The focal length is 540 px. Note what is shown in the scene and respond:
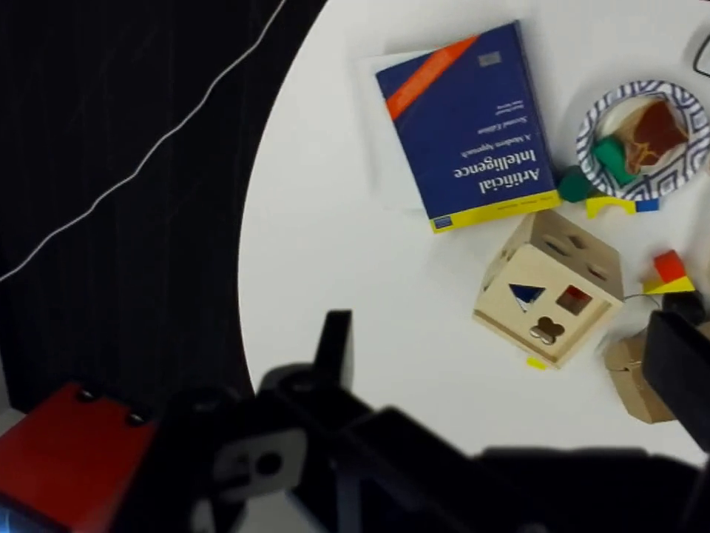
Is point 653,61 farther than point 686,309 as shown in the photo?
No

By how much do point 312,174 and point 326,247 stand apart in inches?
5.22

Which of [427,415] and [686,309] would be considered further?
[427,415]

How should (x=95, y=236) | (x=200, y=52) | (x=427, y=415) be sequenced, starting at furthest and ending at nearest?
(x=95, y=236) → (x=200, y=52) → (x=427, y=415)

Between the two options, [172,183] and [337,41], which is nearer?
[337,41]

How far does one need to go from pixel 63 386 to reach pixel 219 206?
1.764 meters

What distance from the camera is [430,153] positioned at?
0.740m

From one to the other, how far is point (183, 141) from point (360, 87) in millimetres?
1505

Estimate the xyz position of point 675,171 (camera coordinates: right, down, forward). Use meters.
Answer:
(0.406, -0.121, 0.660)

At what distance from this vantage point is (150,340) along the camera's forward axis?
9.023 ft

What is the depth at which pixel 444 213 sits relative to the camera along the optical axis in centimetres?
77.8

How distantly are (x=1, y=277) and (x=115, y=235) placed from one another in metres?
0.869

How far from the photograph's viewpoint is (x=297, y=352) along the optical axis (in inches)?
43.23

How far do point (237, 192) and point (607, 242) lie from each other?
161.8cm

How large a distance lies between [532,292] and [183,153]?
5.814ft

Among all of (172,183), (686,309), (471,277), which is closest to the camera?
(686,309)

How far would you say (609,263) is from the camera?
0.721 meters

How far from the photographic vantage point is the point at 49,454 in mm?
2780

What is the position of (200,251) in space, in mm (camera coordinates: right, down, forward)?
(-652, -64, 2353)

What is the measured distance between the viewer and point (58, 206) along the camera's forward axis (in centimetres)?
257.0

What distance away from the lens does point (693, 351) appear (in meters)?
0.130

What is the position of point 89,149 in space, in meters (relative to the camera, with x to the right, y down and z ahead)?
(-1.099, -0.484, 2.343)

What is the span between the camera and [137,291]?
2.615 metres
